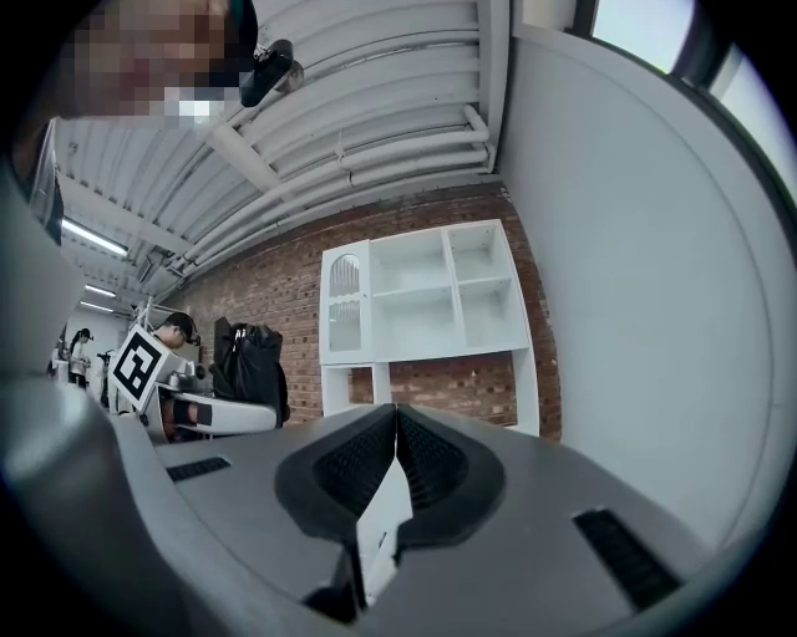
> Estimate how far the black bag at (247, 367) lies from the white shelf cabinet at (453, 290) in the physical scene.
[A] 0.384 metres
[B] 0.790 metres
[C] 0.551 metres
[B] 0.790 metres
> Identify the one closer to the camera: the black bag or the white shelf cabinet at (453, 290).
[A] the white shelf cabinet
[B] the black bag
[B] the black bag
